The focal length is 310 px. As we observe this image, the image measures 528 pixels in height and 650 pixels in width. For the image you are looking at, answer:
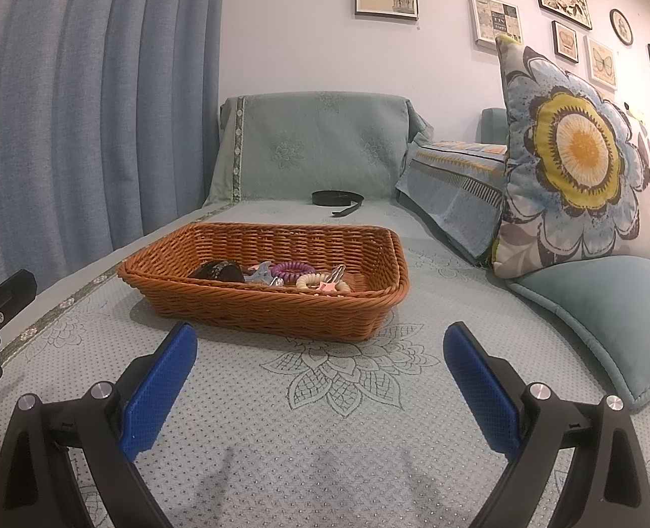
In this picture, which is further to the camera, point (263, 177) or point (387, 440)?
point (263, 177)

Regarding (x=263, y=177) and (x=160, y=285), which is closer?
(x=160, y=285)

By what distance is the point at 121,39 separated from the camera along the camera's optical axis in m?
0.524

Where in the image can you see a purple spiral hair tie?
[291, 271]

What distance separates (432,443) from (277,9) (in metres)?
1.628

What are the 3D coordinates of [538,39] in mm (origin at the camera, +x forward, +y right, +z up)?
(1034, 1184, 1196)

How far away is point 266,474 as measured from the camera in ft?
0.490

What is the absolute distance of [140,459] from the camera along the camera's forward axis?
143mm

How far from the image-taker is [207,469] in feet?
0.484

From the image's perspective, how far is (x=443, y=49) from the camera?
112.9 cm

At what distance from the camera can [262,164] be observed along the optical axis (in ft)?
3.806

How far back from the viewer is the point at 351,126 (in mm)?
1133

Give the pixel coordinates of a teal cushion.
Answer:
(635, 313)

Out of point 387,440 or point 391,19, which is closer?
point 387,440

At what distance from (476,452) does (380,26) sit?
155.4 cm

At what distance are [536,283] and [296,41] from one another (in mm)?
1381

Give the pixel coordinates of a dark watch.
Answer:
(219, 272)

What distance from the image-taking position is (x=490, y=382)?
73 millimetres

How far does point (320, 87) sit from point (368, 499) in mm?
1432

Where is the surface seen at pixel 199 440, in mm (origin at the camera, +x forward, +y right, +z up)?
(168, -82, -118)
